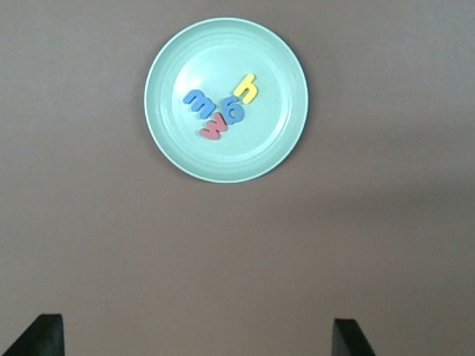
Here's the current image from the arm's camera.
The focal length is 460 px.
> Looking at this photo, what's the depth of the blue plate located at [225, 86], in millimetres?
573
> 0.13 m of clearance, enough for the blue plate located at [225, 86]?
Nope.
